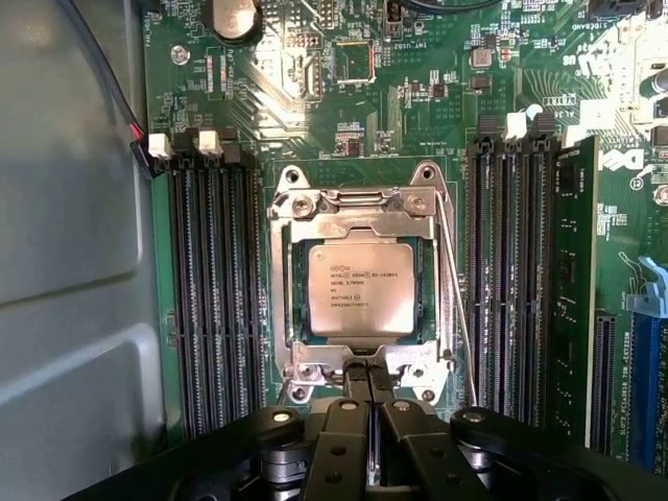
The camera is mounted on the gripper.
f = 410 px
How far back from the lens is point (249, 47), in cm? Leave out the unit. 17.1
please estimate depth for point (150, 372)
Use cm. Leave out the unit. 18.4
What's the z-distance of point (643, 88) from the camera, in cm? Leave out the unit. 16.0
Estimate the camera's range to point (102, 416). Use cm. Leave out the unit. 15.4
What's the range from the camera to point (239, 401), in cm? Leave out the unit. 18.3
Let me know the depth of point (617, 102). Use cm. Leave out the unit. 16.2
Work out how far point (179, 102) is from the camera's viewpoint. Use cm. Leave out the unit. 17.6
